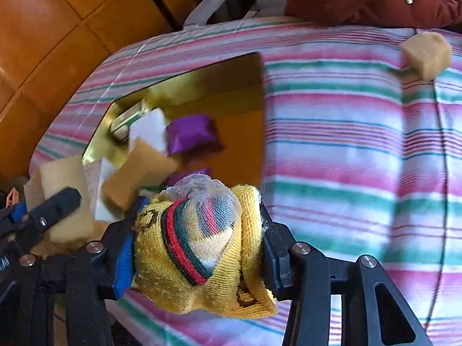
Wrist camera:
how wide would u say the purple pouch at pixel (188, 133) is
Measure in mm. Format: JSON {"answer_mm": 43}
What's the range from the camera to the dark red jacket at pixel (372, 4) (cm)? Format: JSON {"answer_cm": 23.2}
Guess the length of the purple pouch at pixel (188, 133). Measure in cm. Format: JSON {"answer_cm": 6.3}
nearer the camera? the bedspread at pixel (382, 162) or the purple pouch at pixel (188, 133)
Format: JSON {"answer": "bedspread"}
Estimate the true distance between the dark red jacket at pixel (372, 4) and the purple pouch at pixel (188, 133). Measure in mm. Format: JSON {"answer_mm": 331}
